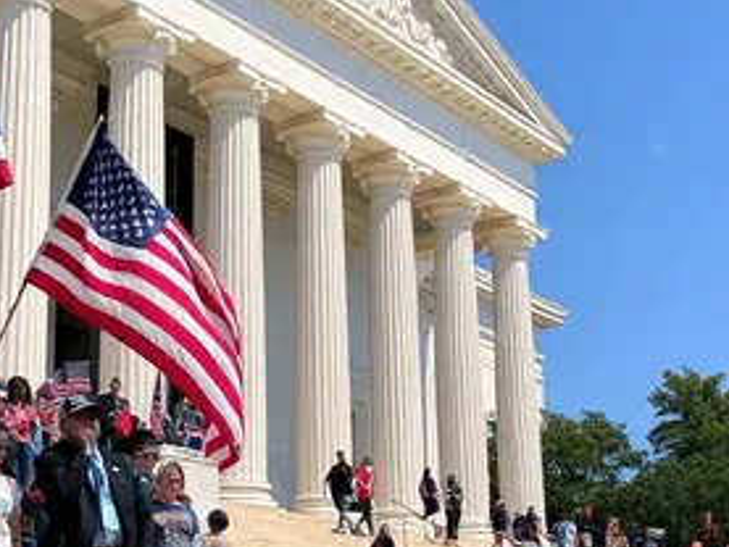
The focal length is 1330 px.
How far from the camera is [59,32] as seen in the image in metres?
27.2

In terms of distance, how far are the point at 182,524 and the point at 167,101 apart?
2025cm

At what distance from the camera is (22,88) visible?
21658 millimetres

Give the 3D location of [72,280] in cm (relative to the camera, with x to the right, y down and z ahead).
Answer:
(-195, 4, 879)

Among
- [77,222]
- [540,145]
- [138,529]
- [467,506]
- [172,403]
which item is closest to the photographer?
[138,529]

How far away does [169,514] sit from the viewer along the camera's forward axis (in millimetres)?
11388

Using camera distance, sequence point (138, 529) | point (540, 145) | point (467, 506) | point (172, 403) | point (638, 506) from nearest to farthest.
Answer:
point (138, 529), point (172, 403), point (467, 506), point (540, 145), point (638, 506)

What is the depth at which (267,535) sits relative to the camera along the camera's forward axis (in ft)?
72.6

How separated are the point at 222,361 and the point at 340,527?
54.5 ft

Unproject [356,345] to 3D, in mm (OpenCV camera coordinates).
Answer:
(-243, 2065, 38037)

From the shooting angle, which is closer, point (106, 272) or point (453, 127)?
point (106, 272)

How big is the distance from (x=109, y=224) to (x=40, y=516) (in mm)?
2180

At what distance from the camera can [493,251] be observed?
36961 millimetres

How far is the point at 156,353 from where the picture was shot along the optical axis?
8.79 meters

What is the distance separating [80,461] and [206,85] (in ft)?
67.7

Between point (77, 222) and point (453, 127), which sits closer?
point (77, 222)

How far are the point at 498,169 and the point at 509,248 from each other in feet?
7.67

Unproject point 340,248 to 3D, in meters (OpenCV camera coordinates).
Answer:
(-0.54, -0.56, 29.62)

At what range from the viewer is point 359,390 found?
123 ft

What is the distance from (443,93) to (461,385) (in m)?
7.33

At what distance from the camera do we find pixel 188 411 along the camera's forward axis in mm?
23787

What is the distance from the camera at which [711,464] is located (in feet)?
203

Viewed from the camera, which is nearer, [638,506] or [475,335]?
[475,335]
